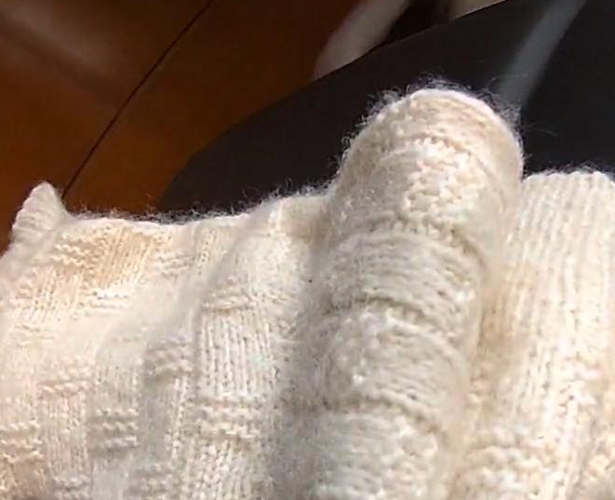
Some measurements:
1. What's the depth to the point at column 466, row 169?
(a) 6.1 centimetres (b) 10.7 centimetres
(b) 10.7 centimetres
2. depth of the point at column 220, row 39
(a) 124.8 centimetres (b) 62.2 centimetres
(a) 124.8 centimetres
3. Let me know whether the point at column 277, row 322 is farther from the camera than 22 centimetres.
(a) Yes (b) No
(b) No
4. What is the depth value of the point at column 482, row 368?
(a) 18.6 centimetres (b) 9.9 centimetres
(b) 9.9 centimetres
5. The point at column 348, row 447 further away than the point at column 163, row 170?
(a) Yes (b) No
(b) No
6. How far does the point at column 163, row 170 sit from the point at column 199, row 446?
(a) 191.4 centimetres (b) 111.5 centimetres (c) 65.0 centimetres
(b) 111.5 centimetres
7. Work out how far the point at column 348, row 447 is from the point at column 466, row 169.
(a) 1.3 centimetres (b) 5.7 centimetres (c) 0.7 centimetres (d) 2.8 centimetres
(b) 5.7 centimetres
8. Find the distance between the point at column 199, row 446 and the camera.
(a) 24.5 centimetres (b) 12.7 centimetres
(b) 12.7 centimetres
